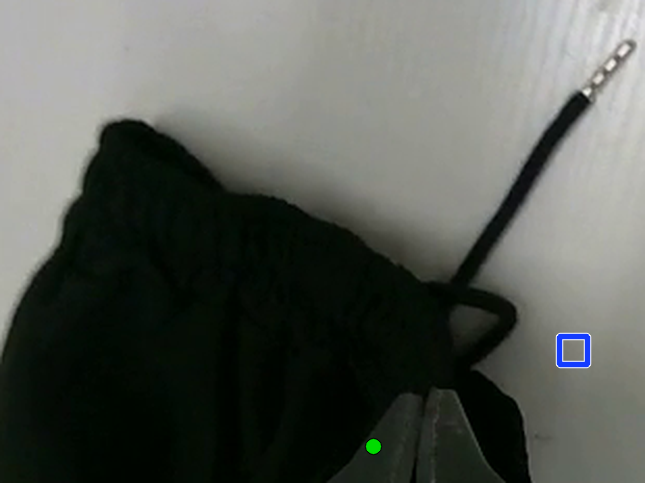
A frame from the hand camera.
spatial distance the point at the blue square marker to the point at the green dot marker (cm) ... 13.3
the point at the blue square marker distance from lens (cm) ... 22.9
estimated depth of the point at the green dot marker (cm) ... 11.3
